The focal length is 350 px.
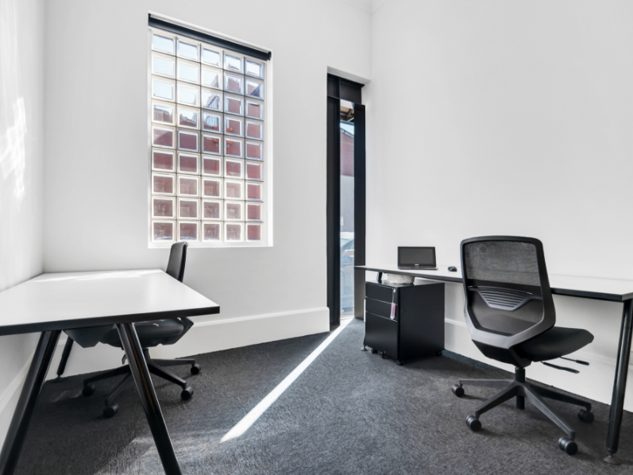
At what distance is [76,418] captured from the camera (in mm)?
1873

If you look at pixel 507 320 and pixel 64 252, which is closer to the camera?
pixel 507 320

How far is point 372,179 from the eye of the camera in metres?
3.97

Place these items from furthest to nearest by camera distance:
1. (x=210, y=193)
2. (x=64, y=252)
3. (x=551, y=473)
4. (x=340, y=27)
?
(x=340, y=27), (x=210, y=193), (x=64, y=252), (x=551, y=473)

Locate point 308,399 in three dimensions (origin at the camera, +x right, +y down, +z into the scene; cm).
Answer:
(-5, 99, 211)

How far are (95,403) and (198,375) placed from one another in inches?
24.8

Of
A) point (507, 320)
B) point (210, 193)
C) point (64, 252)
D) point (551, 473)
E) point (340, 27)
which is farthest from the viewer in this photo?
point (340, 27)

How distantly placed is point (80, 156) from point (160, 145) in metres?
0.59

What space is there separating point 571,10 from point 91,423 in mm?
3779

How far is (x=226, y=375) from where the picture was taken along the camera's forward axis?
97.1 inches

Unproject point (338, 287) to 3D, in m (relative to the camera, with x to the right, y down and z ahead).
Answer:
(0.25, 0.56, 3.89)

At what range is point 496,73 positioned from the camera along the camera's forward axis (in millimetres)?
2702

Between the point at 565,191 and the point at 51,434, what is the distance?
3276 millimetres

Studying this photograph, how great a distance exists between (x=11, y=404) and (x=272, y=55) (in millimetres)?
3241

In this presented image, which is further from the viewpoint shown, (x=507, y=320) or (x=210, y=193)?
(x=210, y=193)

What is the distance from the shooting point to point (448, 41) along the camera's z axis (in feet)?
10.2

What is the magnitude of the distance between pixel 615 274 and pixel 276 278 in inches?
99.7

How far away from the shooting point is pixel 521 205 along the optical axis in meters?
2.54

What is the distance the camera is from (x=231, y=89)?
3.25 m

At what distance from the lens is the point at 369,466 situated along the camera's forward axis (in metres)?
1.51

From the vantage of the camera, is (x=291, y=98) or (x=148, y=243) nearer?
(x=148, y=243)

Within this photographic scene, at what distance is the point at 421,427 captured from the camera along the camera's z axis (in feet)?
5.92

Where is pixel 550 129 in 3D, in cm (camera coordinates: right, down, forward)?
(160, -74, 237)
